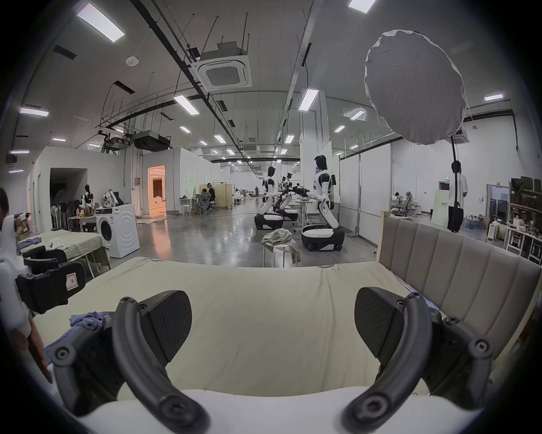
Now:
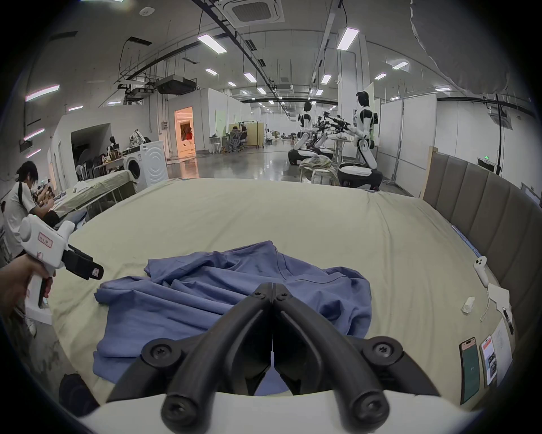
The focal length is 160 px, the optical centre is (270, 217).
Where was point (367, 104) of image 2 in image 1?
[324, 167]
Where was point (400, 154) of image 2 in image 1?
[361, 206]
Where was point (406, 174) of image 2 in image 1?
[368, 224]
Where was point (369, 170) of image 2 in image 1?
[331, 231]
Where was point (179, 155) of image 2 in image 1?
[151, 213]
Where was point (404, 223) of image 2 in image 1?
[352, 301]
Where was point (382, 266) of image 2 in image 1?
[321, 353]
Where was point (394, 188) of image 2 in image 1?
[358, 239]
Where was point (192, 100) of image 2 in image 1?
[165, 158]
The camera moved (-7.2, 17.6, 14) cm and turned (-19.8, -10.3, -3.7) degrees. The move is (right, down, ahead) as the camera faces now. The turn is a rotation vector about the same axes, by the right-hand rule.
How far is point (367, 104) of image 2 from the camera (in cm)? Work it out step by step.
In image 1: (324, 167)
Lens distortion: too large to triangulate
Estimated depth ~ 170.1 cm
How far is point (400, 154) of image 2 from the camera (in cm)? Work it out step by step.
In image 1: (361, 206)
Lens distortion: too large to triangulate
Estimated depth ~ 226.4 cm
